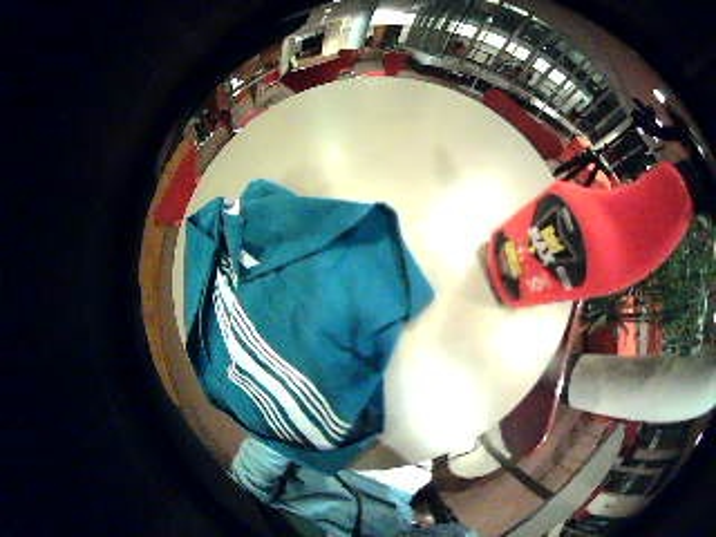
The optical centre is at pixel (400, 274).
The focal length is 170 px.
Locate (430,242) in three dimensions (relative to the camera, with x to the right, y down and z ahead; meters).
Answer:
(0.038, -0.039, 0.207)

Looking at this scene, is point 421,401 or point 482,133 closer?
point 421,401

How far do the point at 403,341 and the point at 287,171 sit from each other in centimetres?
31.2

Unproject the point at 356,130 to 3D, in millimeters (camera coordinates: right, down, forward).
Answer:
(-76, -250, 230)

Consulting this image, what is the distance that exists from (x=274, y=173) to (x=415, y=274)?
291 millimetres

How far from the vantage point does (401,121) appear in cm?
23.8

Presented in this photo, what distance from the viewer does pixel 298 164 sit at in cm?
21.7

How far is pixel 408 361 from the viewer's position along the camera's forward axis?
0.599 ft

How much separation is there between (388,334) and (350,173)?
22.2 centimetres

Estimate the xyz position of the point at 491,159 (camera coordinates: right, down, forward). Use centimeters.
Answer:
(15.6, -19.8, 23.2)

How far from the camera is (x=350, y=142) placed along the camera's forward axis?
22.5 centimetres

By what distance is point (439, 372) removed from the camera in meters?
0.182

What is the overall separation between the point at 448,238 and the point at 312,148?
0.271 m

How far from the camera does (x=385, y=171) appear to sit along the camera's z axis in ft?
0.717

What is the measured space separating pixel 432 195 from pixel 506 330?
0.206 m

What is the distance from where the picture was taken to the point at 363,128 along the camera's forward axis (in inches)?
9.10

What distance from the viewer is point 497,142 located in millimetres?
244

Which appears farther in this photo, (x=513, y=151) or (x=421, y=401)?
(x=513, y=151)

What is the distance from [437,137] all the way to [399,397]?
0.393 metres

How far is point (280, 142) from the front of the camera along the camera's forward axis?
0.225 meters
